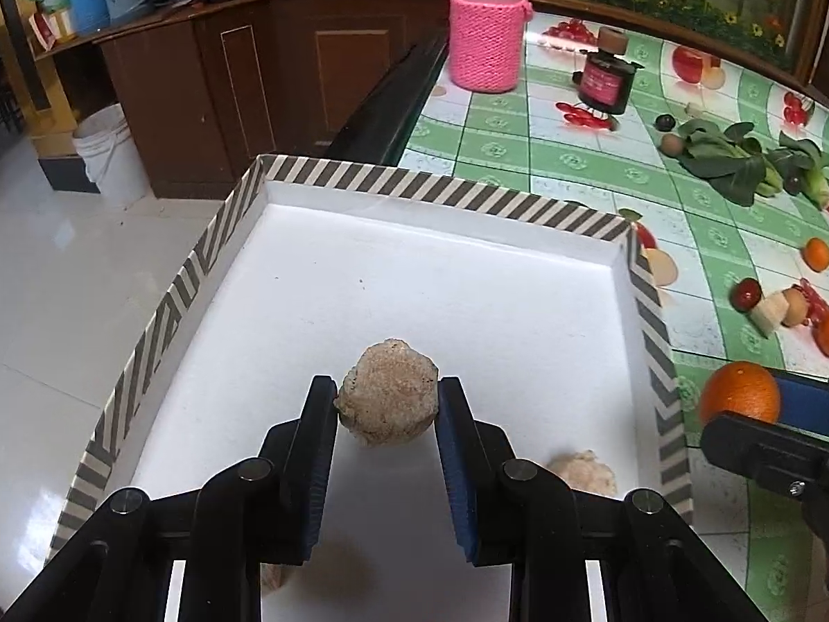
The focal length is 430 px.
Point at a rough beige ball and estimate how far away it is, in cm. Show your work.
Location: (387, 402)
Opposite edges: (359, 439), (423, 355)
Size in pixels = sqrt((423 - 359)**2 + (439 - 355)**2) = 106 px
Physical size ~ 2.9 cm
Depth = focal length * physical size / size in pixels = 430 * 2.9 / 106 = 11.8 cm
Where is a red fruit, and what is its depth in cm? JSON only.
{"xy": [746, 292], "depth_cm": 20.7}
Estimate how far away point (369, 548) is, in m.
0.139
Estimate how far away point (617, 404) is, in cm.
17.9
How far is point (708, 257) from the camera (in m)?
0.246
